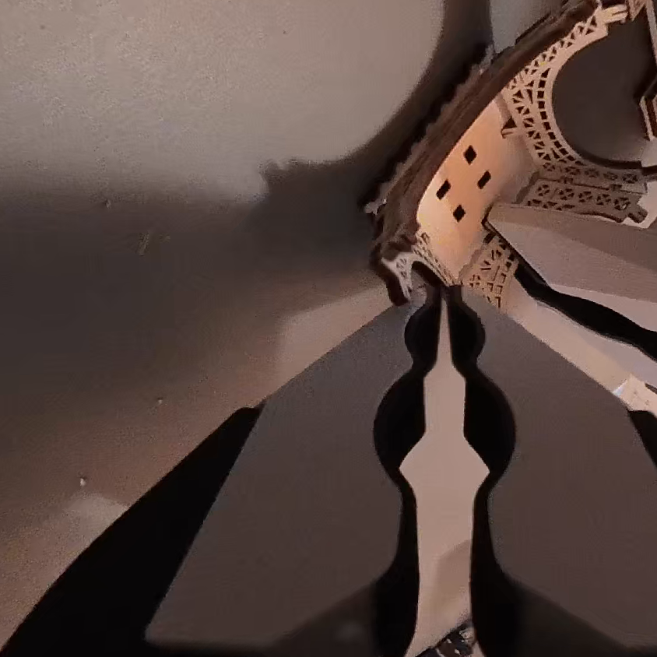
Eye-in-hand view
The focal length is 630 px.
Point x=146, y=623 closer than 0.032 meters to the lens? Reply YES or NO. NO
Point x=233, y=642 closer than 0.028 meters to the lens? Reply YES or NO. NO
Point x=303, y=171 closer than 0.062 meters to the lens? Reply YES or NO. NO
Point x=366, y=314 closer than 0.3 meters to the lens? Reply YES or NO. YES
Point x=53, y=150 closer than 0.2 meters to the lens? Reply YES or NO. YES
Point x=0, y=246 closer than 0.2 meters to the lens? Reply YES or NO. YES
